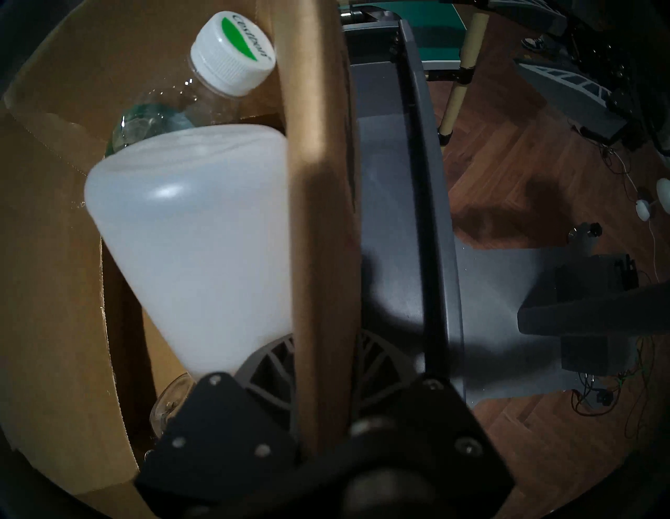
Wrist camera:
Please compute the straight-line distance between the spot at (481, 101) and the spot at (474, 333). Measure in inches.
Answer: Roughly 44.1 in.
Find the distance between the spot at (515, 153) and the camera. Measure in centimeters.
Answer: Roughly 105.8 cm.
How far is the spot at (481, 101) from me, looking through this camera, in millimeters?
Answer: Roughly 1135 mm.
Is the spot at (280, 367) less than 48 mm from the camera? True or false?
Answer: False.
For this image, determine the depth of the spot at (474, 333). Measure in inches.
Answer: Roughly 34.7 in.
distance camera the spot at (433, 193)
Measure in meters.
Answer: Roughly 0.203 m.
